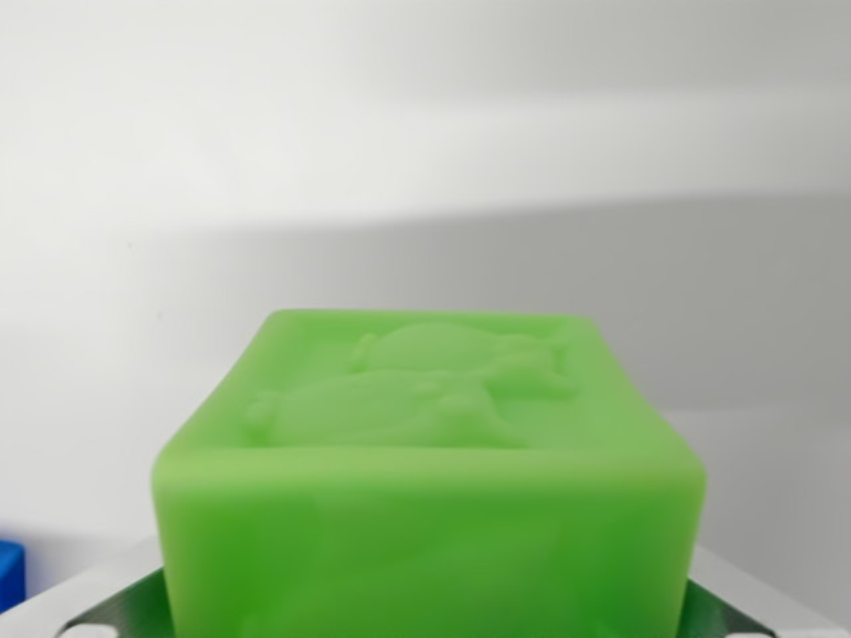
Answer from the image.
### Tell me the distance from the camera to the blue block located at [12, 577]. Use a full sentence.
Seen from the camera, the blue block located at [12, 577] lies at a depth of 7.9 inches.

